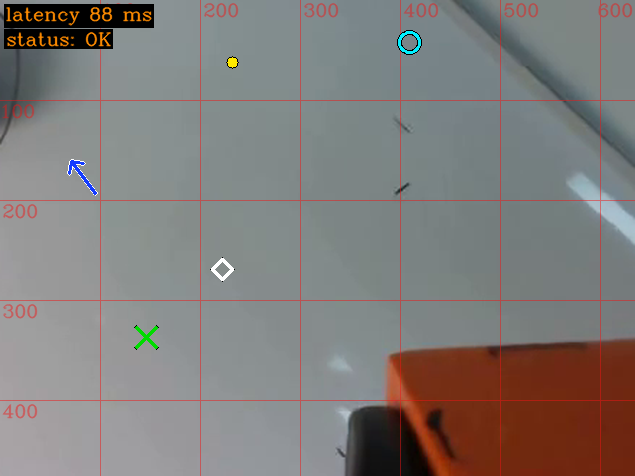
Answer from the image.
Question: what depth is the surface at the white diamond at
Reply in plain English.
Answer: Depth: 45 cm.

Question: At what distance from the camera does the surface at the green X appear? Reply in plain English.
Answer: Around 43 cm.

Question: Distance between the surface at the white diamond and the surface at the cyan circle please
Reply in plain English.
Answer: Approximately 19 cm.

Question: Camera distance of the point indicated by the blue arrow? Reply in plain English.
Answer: The depth is 46 cm.

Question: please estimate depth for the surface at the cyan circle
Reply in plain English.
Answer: About 53 cm.

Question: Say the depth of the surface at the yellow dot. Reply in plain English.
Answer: Maybe 50 cm.

